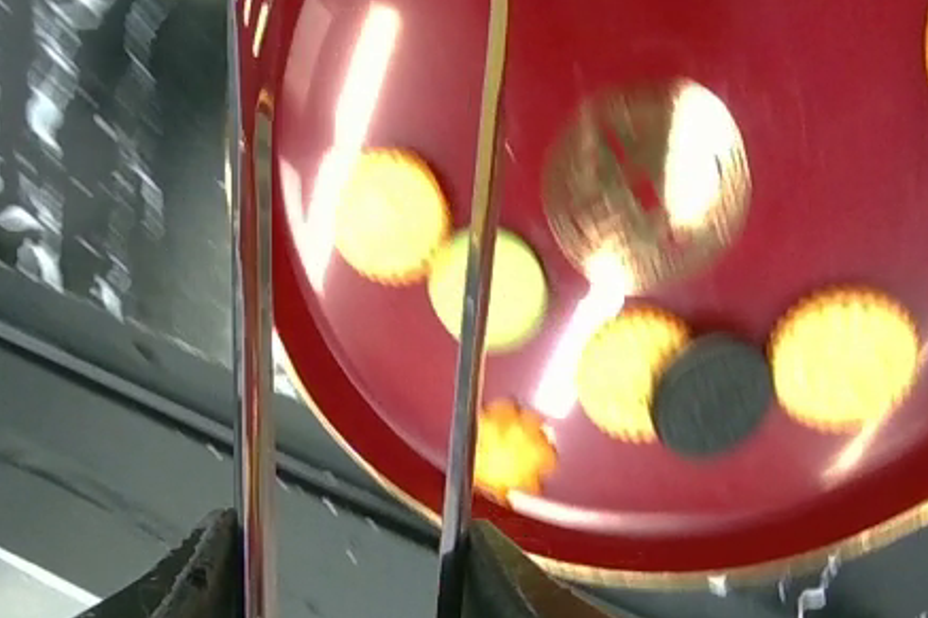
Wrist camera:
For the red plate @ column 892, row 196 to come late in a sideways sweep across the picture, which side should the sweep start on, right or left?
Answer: left
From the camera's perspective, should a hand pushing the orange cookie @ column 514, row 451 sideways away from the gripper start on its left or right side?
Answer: left
